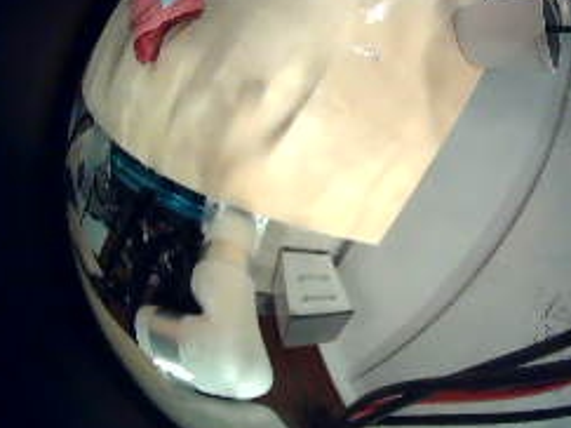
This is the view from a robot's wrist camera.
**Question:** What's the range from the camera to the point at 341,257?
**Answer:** ~136.4 cm.

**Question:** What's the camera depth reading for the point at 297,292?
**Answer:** ~110.8 cm.

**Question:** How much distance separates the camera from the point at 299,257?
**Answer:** ~134.9 cm.

